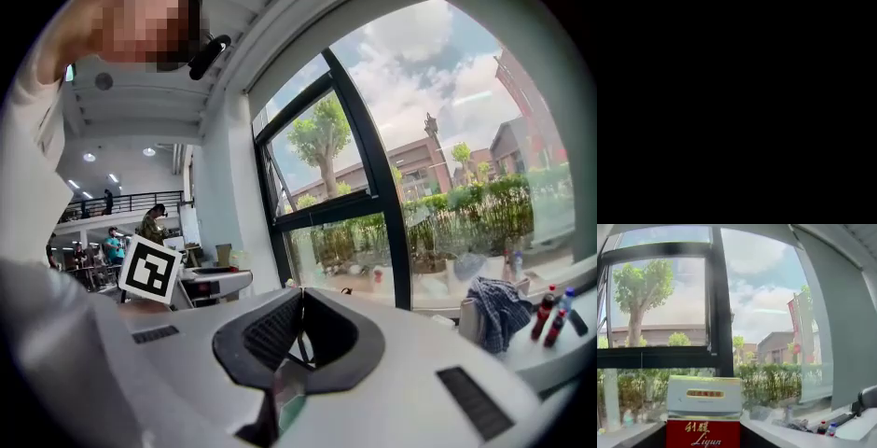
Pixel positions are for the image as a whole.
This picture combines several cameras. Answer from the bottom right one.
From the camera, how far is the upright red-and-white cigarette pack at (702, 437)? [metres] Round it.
Around 0.08 metres.
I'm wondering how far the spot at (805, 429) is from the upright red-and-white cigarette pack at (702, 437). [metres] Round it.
Around 0.86 metres.
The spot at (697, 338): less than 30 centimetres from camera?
No.
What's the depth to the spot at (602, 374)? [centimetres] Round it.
Around 50 centimetres.
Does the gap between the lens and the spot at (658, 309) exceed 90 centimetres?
No.
